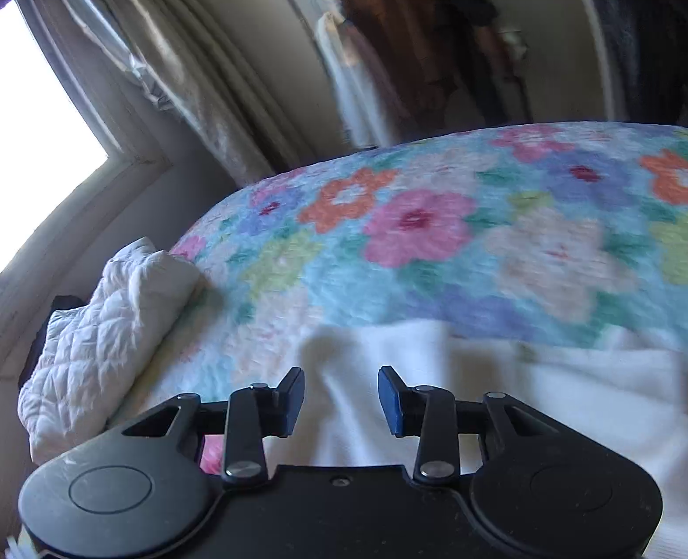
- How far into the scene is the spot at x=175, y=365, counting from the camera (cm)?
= 44.2
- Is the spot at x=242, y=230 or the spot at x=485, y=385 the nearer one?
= spot at x=485, y=385
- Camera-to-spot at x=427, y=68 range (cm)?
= 70.9
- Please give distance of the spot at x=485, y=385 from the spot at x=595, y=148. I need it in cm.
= 45.1
